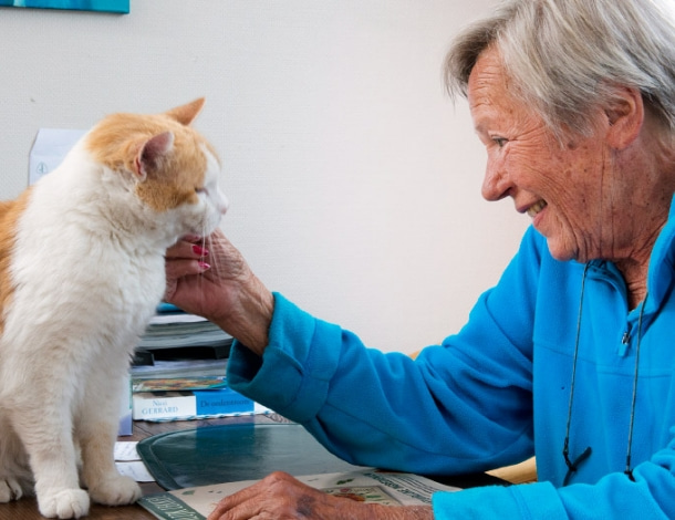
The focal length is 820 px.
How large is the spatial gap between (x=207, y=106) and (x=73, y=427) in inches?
41.5

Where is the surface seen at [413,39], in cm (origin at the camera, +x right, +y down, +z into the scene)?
(19, -55, 202)

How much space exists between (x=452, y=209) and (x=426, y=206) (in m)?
0.07

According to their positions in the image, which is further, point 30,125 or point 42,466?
point 30,125

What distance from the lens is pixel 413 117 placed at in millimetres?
2039

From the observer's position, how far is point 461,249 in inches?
83.9

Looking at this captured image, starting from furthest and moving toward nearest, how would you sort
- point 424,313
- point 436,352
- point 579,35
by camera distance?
point 424,313, point 436,352, point 579,35

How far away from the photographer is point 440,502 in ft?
2.49

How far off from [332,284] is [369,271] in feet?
0.33

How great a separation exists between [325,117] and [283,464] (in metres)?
1.07

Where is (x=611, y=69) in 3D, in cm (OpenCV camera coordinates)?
(31, -21, 91)

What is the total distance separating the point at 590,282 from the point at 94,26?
3.92 ft

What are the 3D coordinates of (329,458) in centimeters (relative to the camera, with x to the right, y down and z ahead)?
(-1, 28, 113)

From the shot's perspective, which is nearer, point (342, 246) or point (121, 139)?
point (121, 139)

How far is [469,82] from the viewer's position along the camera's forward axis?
1063mm

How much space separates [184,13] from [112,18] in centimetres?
16

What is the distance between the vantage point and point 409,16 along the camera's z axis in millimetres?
2010

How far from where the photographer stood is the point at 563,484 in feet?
3.48

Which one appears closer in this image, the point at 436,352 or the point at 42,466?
the point at 42,466

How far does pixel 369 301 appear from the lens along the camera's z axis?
2.04 m

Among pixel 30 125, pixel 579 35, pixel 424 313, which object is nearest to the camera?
pixel 579 35

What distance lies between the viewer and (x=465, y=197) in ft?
6.94

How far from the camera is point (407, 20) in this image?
2.01m
